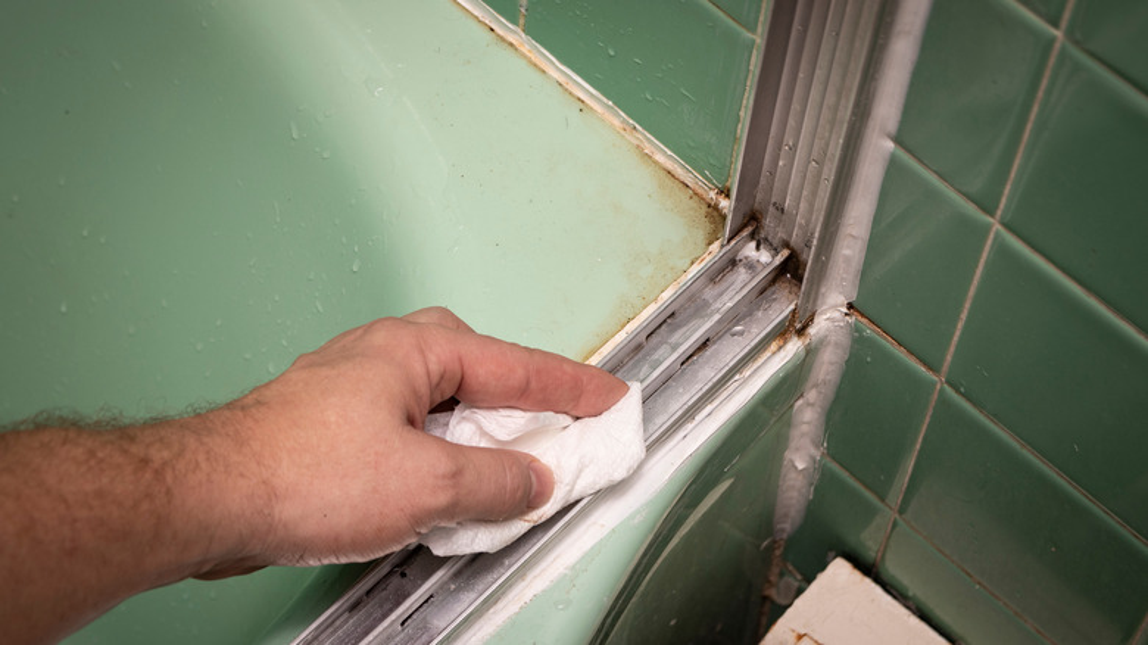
The square ceramic tile at (919, 258) — depth?

About 815 millimetres

How far back from the lens is the white cloth?

About 811 millimetres

